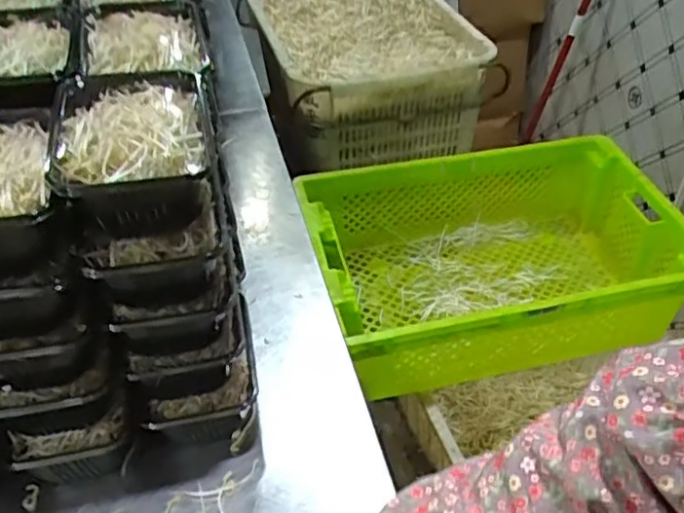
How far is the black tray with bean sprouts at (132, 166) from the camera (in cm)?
56.1
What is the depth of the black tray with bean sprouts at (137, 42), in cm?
65.9
